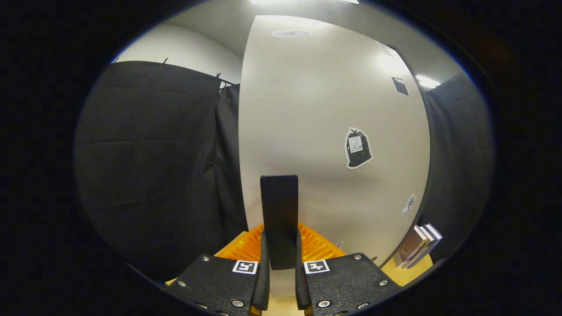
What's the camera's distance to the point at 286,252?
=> about 4.9 inches
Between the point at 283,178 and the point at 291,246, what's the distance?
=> about 3.3 inches
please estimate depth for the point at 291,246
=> about 4.9 inches
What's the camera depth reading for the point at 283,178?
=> about 4.9 inches
